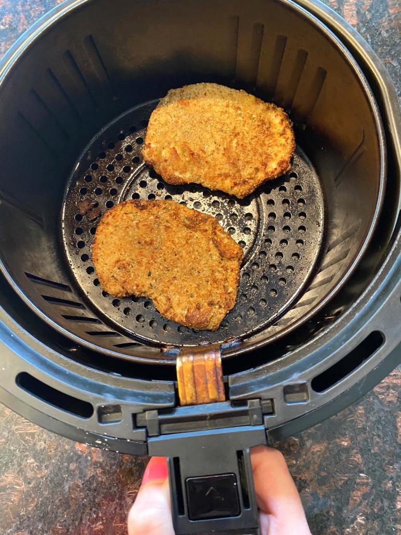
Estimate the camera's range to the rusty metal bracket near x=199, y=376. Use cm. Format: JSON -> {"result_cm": 25.9}
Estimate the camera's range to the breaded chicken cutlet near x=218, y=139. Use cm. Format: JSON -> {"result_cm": 37.9}
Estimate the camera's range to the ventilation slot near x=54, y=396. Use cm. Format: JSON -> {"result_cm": 26.9}
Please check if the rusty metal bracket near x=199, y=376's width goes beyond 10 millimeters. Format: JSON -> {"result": true}
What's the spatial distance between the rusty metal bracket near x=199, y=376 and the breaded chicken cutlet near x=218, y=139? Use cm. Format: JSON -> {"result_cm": 19.9}
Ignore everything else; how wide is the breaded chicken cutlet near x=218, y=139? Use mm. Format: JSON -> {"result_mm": 82}
